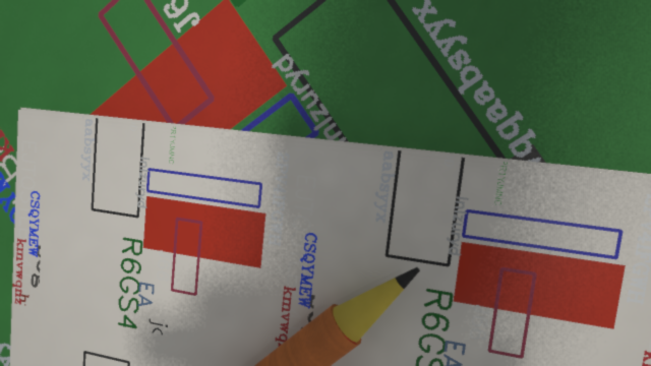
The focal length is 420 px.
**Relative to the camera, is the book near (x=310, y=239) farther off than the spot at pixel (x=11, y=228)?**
No.

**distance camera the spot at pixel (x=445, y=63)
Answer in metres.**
0.143 m.

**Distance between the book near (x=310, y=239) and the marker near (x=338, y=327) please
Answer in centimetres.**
3.1 cm.

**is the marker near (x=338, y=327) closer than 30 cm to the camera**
Yes.

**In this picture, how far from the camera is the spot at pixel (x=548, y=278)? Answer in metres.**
0.131 m.

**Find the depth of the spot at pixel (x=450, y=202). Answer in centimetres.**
13.5 cm.

